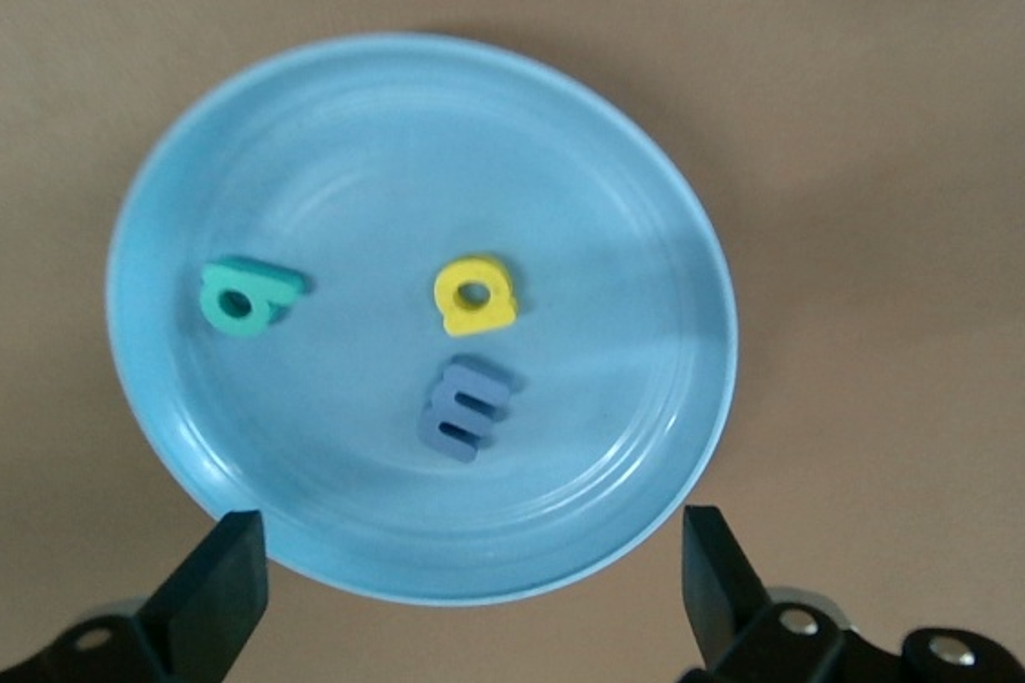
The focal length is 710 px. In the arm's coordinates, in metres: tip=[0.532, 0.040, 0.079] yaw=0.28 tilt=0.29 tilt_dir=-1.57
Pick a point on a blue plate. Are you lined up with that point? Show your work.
Blue plate: at (357, 164)
Where the gripper would land: (510, 353)
Offset right in the image ≈ -0.046 m
Offset up in the image ≈ 0.065 m
Image right, in the arm's axes = (cos(yaw), sin(yaw)) = (cos(0.28), sin(0.28)) = (0.961, 0.276)
Image up, in the arm's axes = (-sin(yaw), cos(yaw)) = (-0.276, 0.961)
Move = offset right × image right + offset up × image up = -0.046 × (0.961, 0.276) + 0.065 × (-0.276, 0.961) = (-0.062, 0.050) m
Target = tip + move = (0.532, 0.040) + (-0.062, 0.050) = (0.470, 0.090) m
Length of the move = √((-0.062)² + 0.050²) = 0.080 m
Lined up (within 0.02 m)? 0.080 ≥ 0.02, so no
